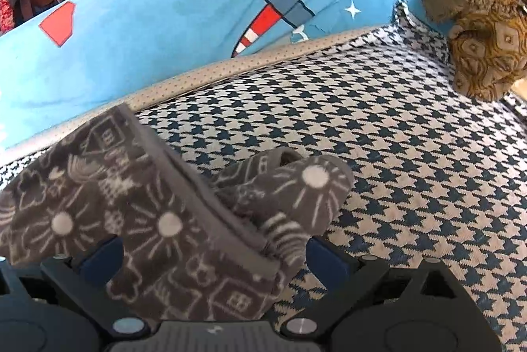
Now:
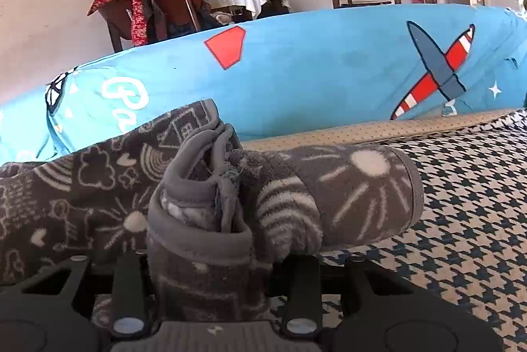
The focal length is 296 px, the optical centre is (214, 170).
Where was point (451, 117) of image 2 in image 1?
[300, 44]
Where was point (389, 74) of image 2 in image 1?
[224, 14]
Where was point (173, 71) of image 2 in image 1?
[17, 60]
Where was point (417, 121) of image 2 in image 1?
[260, 53]
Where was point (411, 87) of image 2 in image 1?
[250, 21]
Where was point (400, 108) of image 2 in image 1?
[240, 44]
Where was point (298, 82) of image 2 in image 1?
[130, 42]
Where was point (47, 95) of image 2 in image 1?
out of view
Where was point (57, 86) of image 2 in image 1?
out of view
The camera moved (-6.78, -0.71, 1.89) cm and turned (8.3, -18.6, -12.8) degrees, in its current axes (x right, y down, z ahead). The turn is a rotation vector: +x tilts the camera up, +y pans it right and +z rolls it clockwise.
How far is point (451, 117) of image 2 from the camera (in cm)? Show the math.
In image 1: (300, 44)
Lens distortion: too large to triangulate
Depth by eye ~ 31.5 cm
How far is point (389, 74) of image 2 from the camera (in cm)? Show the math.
In image 1: (224, 14)
Lens distortion: too large to triangulate
Depth by eye ~ 33.5 cm
